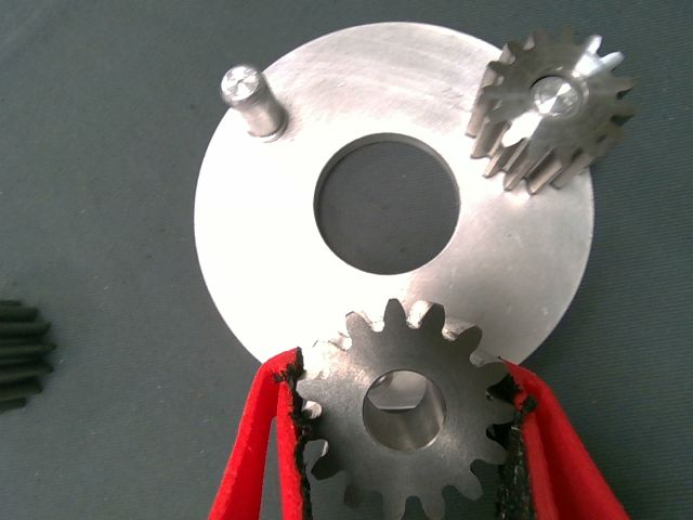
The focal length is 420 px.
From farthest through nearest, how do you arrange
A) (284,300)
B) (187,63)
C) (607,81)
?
(187,63) → (284,300) → (607,81)

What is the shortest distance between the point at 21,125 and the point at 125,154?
47mm

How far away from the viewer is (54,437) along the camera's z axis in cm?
14.5

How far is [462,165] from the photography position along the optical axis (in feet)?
0.453

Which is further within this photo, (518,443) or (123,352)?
(123,352)

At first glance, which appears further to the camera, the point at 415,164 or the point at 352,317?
the point at 415,164

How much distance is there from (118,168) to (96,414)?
0.293 ft

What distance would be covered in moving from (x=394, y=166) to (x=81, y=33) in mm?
139

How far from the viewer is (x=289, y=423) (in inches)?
2.89

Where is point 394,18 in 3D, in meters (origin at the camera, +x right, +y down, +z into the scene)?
(0.015, -0.093, 0.158)

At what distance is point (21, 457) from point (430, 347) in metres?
0.155

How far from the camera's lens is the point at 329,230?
14.7 centimetres

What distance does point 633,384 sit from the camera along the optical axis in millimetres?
132

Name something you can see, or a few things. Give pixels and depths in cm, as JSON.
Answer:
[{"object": "planetary gear", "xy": [405, 421], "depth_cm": 8.5}, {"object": "disc", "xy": [271, 228], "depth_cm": 14.2}]

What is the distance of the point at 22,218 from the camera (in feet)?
0.522

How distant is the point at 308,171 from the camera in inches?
5.63

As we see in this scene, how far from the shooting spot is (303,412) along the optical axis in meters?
0.078

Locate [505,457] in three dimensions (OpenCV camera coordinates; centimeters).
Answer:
(2.7, 3.5, 7.5)
